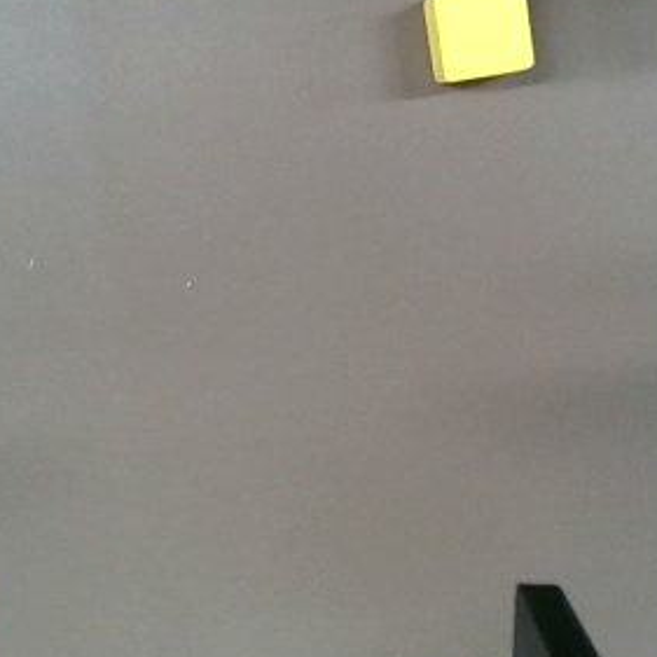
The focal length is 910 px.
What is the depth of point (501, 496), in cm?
59.7
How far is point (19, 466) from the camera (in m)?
0.594
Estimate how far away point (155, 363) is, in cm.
58.0
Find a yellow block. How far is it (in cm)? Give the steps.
Position in the image: (475, 22)
Opposite edges: (428, 39), (529, 22)
Size in the image = √((529 − 428)² + (39 − 22)²) = 102 px
Actual size ≈ 5.5 cm
Depth = focal length × actual size / size in the image = 910 × 5.5 / 102 = 49.1 cm
